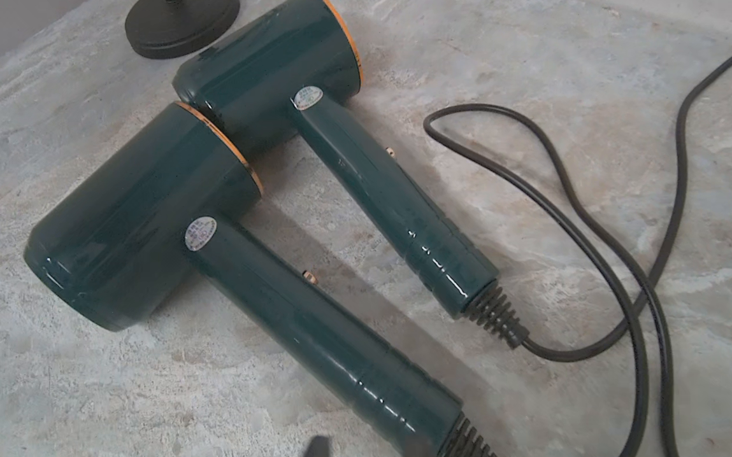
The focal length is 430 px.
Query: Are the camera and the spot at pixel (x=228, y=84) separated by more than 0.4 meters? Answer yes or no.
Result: no
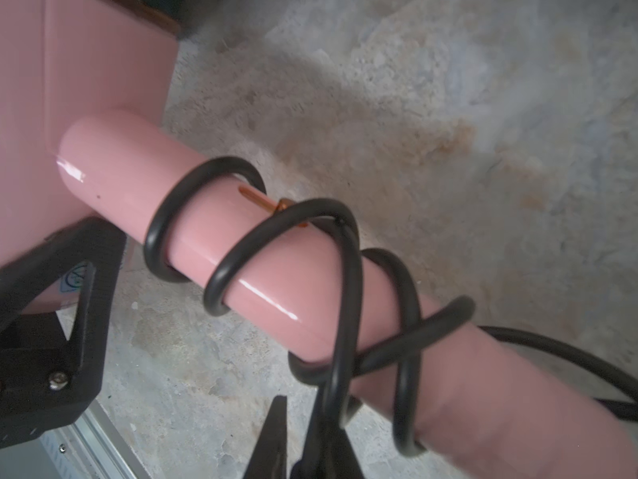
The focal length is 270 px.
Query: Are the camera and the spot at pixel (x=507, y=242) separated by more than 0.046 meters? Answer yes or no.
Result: yes
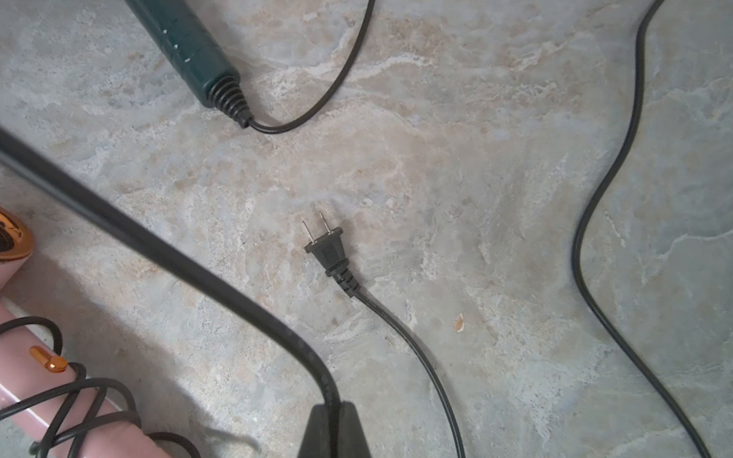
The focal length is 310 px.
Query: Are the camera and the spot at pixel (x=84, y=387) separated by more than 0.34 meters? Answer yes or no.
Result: no
